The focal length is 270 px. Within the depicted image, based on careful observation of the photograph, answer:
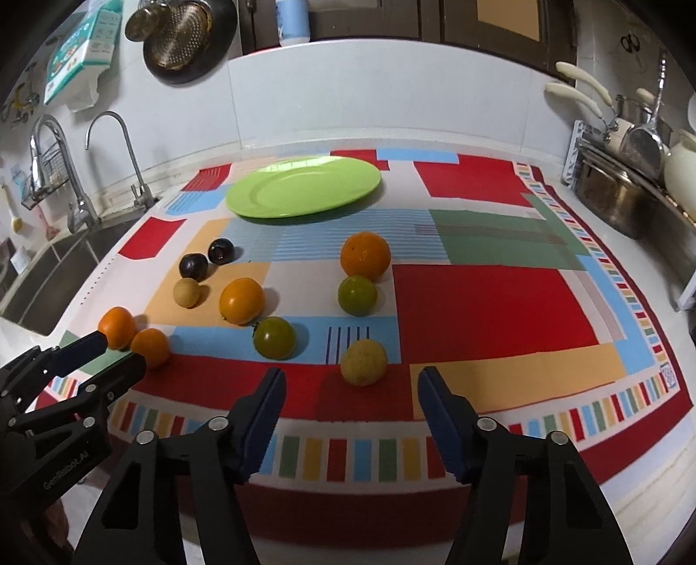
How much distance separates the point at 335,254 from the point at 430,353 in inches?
5.12

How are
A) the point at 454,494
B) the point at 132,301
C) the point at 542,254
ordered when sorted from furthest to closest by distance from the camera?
the point at 542,254 → the point at 132,301 → the point at 454,494

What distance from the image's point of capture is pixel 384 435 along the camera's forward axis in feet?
0.444

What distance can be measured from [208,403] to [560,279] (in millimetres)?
331

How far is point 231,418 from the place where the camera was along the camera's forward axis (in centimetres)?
7.6

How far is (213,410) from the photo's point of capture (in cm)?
14.6

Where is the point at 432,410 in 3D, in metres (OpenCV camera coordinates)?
(0.030, 0.042, 0.091)

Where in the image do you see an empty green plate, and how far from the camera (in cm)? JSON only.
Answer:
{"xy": [304, 186], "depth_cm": 36.2}

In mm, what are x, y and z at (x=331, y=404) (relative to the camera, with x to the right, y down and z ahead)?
(-12, 63, 150)

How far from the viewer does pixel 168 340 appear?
184mm

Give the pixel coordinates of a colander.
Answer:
(182, 34)

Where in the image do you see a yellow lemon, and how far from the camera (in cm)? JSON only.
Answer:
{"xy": [363, 361], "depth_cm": 14.6}

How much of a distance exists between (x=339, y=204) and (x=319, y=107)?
0.286 metres

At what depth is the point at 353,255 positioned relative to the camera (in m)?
0.202

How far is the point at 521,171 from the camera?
417mm

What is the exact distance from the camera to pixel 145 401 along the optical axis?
0.474ft

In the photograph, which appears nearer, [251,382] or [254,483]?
[254,483]

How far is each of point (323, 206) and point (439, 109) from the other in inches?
13.11

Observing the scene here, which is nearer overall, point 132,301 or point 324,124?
point 132,301

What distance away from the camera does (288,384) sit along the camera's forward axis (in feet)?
0.524
